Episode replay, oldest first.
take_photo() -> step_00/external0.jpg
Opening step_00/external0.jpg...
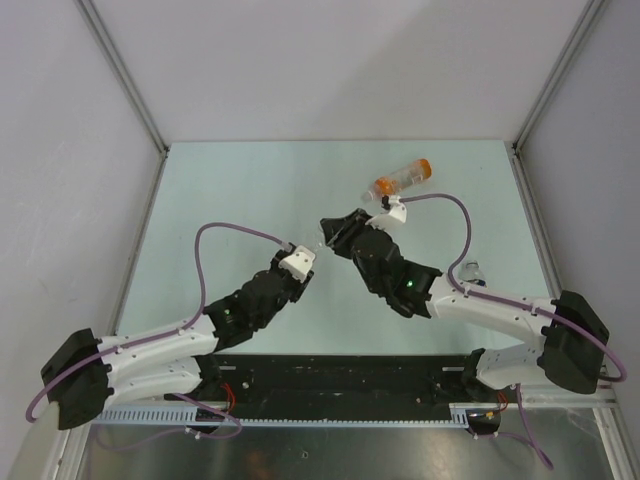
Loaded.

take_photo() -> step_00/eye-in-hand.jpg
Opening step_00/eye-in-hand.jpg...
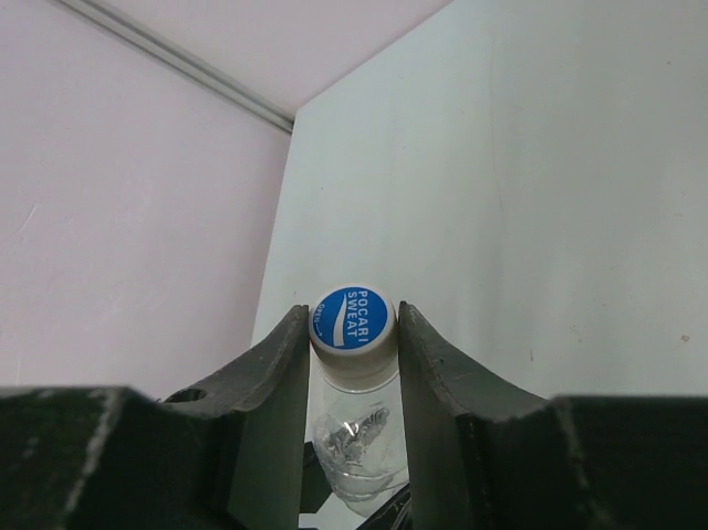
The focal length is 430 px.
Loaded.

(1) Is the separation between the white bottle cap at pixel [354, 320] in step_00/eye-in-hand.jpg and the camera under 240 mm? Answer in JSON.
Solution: {"estimate": true}
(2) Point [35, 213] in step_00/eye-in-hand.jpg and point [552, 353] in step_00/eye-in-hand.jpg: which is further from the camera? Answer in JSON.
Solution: {"estimate": "point [35, 213] in step_00/eye-in-hand.jpg"}
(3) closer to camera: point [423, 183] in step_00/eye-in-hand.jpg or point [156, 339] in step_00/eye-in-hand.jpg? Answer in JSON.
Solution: {"estimate": "point [423, 183] in step_00/eye-in-hand.jpg"}
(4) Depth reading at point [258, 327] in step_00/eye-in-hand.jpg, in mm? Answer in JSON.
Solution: {"estimate_mm": 701}
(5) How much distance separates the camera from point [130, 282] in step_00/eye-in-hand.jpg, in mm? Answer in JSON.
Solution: {"estimate_mm": 646}
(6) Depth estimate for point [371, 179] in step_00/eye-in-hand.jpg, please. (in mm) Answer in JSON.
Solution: {"estimate_mm": 585}
